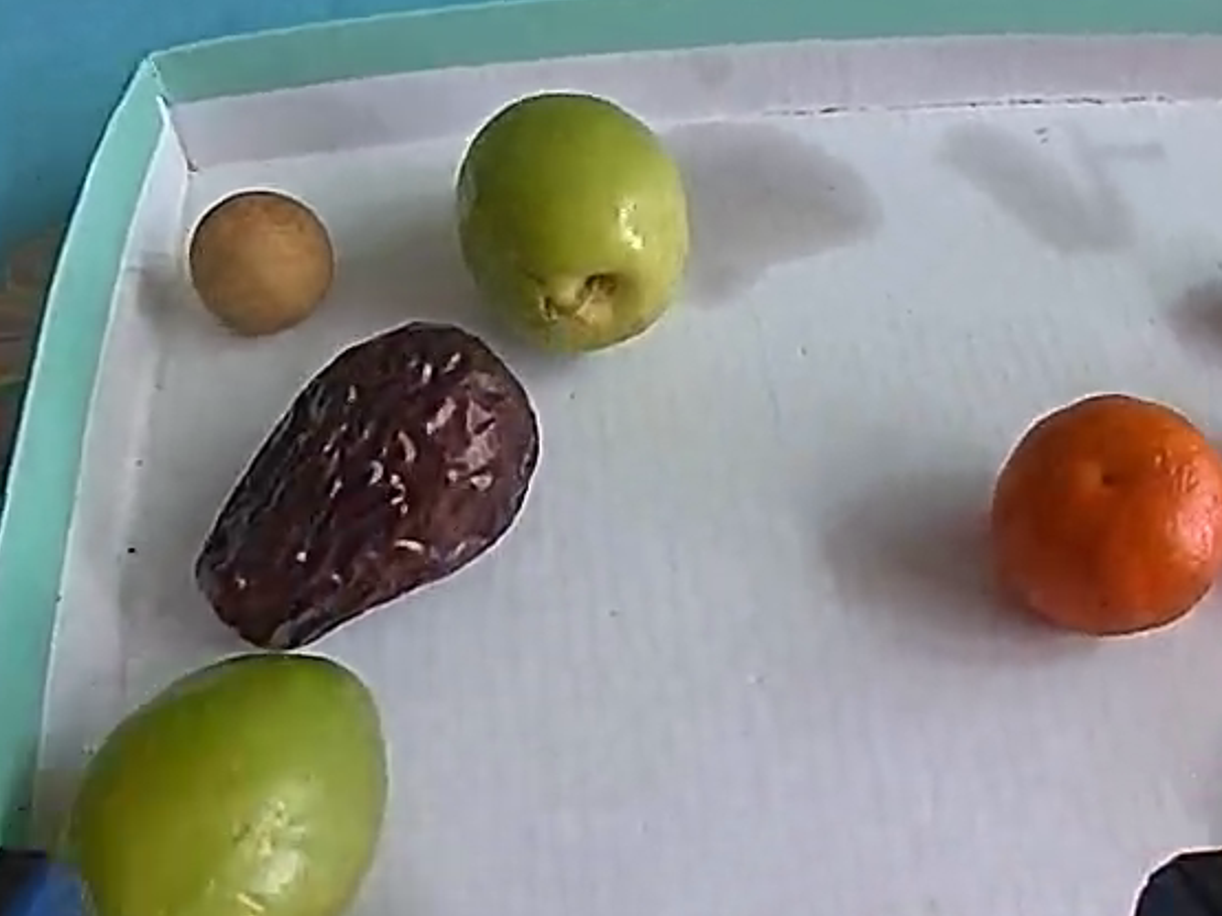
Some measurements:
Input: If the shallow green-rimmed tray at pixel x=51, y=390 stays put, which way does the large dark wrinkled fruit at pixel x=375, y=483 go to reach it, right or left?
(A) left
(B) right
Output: A
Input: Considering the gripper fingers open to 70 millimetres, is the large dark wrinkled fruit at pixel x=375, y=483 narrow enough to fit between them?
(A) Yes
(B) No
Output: A
